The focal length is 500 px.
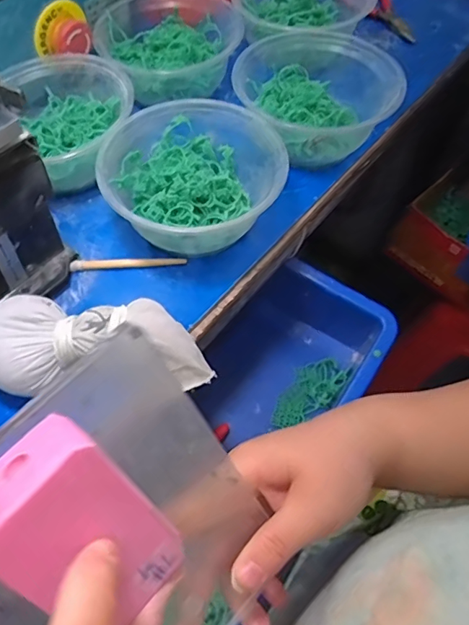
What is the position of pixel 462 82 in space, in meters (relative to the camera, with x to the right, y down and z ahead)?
(0.330, -0.340, 0.765)

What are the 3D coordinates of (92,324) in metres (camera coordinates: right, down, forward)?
(-0.089, 0.007, 0.305)

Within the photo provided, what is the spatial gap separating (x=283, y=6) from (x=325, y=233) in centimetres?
74.4

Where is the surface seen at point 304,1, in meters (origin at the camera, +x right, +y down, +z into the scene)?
(0.067, -0.309, 0.496)

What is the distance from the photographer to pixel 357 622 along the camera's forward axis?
225 millimetres

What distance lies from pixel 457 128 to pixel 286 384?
0.61 meters

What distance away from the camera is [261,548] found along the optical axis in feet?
0.81

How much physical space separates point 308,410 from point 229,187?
22.1 cm

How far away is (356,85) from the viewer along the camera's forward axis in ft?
1.52

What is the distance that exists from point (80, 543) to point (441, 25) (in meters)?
0.58

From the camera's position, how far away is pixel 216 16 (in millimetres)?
480

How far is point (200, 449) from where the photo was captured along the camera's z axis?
0.741 ft

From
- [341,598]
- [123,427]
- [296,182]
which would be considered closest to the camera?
[123,427]

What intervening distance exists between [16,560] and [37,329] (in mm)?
178

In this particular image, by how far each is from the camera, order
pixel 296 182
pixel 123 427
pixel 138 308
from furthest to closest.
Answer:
pixel 296 182, pixel 138 308, pixel 123 427

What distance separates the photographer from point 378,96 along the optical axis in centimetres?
43.3

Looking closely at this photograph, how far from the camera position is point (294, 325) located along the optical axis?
0.52 metres

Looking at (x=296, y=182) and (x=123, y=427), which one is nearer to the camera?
(x=123, y=427)

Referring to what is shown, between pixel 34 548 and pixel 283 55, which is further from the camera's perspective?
pixel 283 55

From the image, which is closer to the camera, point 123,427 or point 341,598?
point 123,427

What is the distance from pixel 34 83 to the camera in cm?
42.7

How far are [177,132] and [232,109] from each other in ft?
0.16

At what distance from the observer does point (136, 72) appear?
16.86 inches
